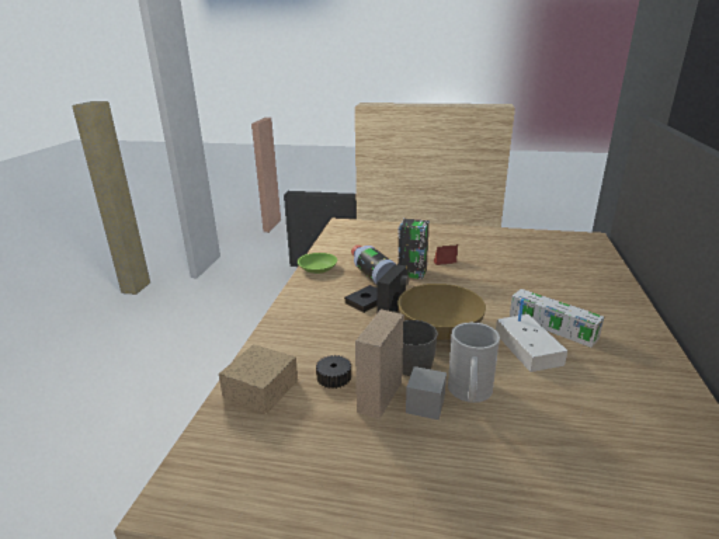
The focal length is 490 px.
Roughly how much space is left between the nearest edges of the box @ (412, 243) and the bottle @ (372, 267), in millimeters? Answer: 15 millimetres
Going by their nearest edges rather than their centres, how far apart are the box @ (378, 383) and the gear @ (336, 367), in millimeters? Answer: 39 millimetres
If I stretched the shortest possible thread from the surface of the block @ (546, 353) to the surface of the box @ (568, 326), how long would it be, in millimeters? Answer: 15 millimetres
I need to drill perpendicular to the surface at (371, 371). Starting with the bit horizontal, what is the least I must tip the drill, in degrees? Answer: 0°
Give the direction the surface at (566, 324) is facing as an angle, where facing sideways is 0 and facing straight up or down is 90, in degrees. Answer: 0°
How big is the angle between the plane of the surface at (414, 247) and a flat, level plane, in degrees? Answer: 90°
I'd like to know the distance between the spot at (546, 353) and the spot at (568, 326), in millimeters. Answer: 105 millimetres
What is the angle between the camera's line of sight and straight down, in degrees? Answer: 64°
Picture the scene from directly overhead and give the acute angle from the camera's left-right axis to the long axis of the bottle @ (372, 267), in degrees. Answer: 63°
